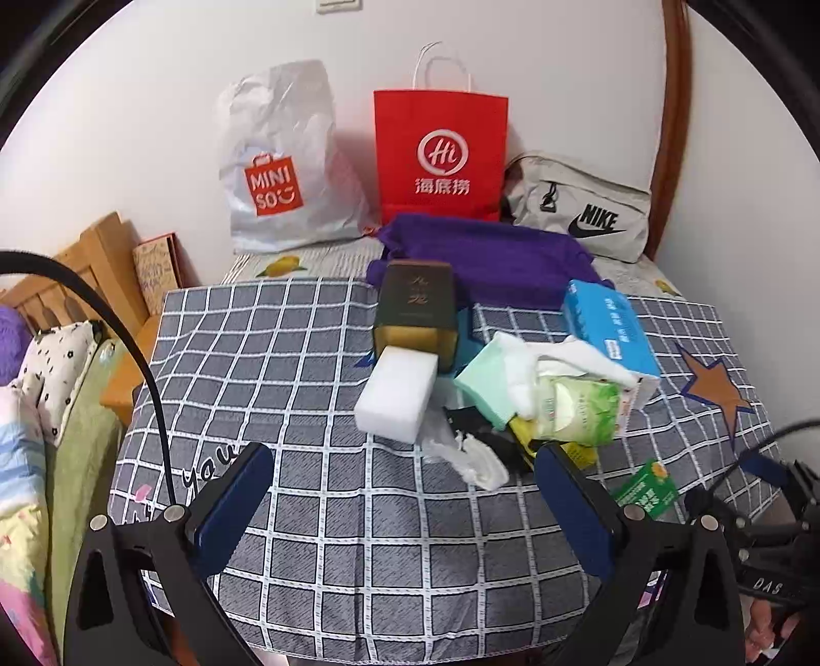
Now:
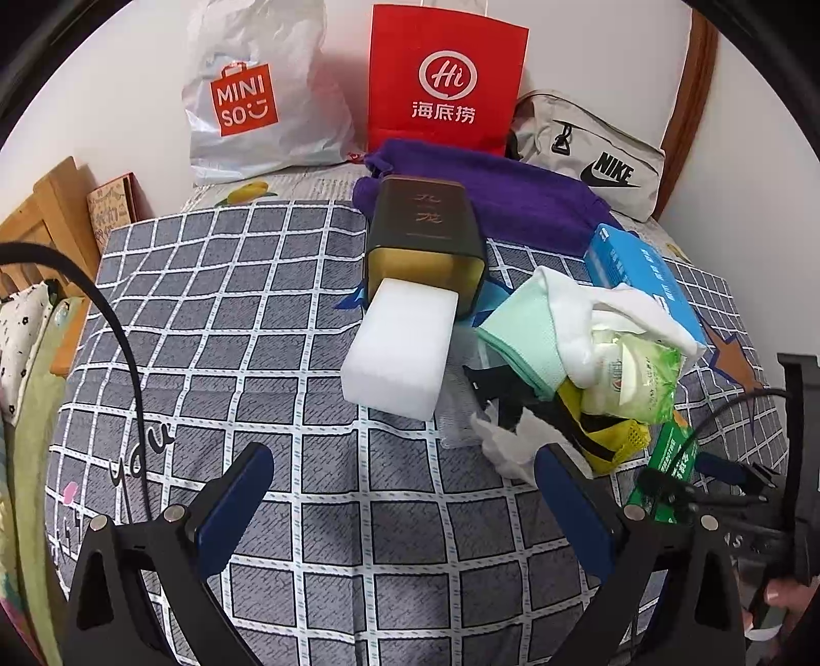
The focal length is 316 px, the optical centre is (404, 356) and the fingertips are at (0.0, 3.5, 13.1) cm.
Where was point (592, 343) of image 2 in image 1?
[534, 386]
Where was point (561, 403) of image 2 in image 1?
[511, 431]
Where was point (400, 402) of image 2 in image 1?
[391, 430]
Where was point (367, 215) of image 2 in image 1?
[378, 291]
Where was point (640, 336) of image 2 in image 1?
[579, 377]
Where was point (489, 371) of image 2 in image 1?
[462, 410]
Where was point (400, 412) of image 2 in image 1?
[394, 437]
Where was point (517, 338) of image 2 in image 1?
[481, 385]
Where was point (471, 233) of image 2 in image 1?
[449, 309]
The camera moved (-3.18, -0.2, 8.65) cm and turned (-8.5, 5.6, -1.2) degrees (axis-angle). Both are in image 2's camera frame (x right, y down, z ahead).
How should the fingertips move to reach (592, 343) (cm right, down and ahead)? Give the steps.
In image 1: (534, 386)
Lens distortion: too large to triangulate
Depth ~ 16.2 cm
Right of the camera ~ 11.1 cm
Down from the camera ~ -0.7 cm
Offset = (right, down, depth) - fingertips = (11.1, -0.7, 16.2) - (0.0, 3.5, 13.1) = (11.1, -4.2, 3.1) cm
Between the fingers? no
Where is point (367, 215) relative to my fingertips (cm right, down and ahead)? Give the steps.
In image 1: (378, 291)
Lens distortion: too large to triangulate
Depth ~ 29.1 cm
Right of the camera ~ -3.7 cm
Down from the camera ~ -14.0 cm
Offset = (right, down, depth) - fingertips = (-3.7, -14.0, 29.1) - (0.0, 3.5, 13.1) = (-3.7, -17.5, 16.0) cm
Between the fingers? no
